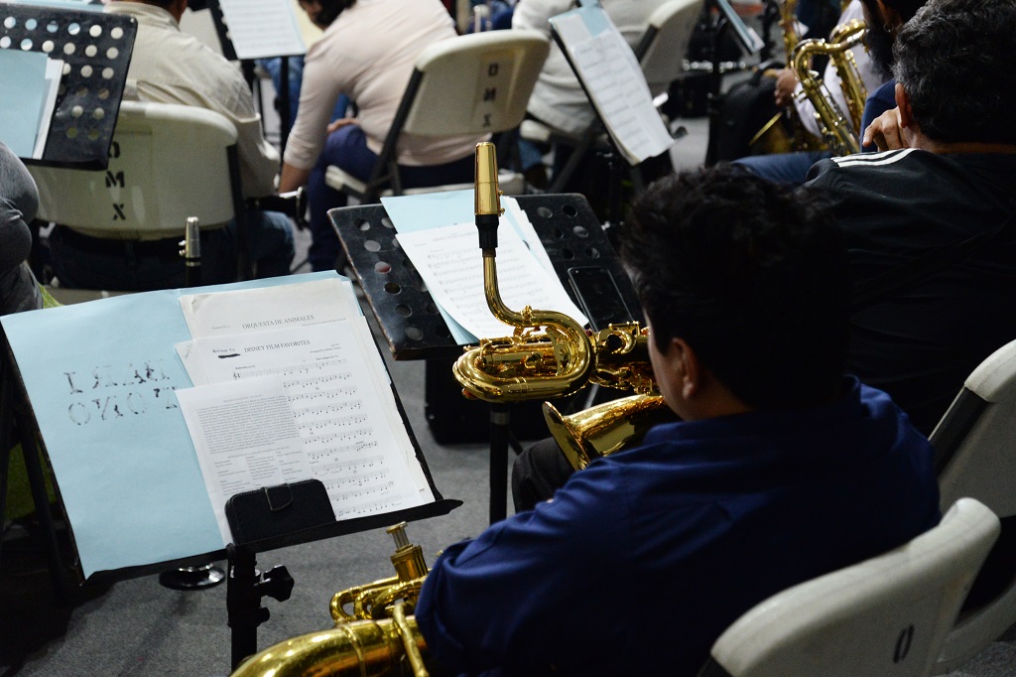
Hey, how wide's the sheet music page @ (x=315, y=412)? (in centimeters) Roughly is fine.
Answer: 26 cm
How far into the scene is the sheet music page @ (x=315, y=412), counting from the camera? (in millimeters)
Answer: 1820 mm
